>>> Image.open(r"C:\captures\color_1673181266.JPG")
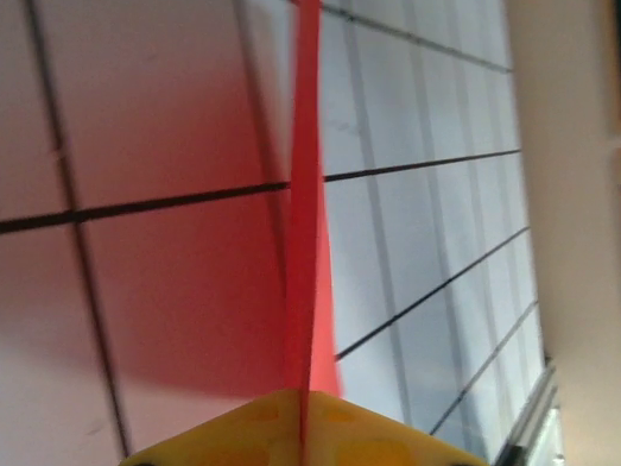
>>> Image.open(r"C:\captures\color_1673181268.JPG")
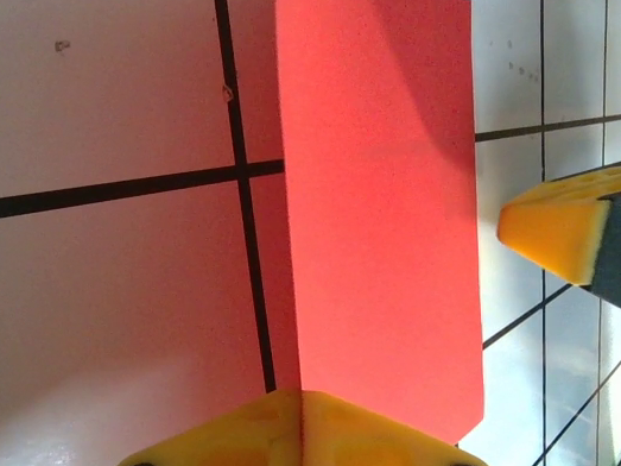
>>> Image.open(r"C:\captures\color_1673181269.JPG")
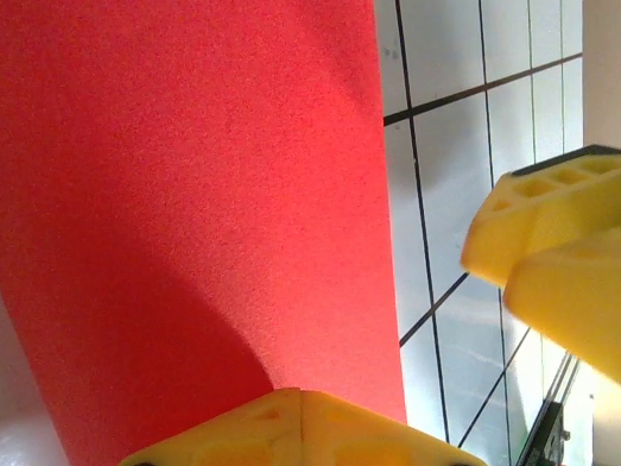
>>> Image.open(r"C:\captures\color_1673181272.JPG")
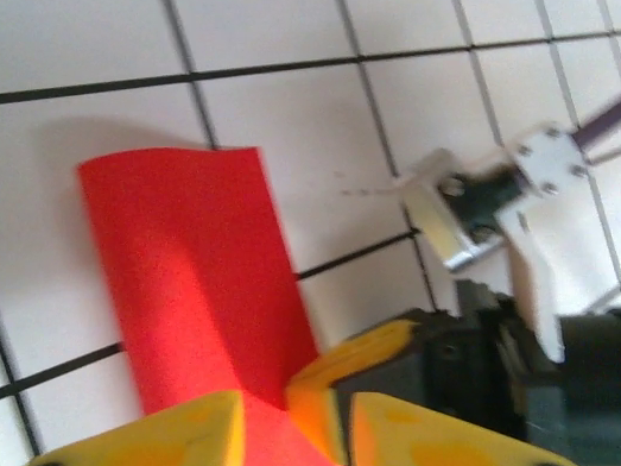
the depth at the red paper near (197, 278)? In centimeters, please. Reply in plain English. I'd say 19.4 cm.
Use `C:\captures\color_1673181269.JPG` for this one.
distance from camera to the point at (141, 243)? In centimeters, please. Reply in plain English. I'd estimate 11.1 cm.
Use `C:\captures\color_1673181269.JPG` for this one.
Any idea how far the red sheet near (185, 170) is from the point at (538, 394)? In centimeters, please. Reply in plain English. About 42.5 cm apart.
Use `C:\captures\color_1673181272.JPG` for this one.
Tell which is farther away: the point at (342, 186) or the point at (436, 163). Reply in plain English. Looks like the point at (342, 186).
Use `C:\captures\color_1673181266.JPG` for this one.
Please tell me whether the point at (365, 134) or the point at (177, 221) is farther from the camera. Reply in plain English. It's the point at (365, 134).
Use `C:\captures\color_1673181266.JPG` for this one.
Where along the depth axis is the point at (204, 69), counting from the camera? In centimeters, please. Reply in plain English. 20.2 cm or so.
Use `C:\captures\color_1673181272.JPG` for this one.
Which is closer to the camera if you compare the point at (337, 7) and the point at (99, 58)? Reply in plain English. The point at (99, 58) is closer to the camera.
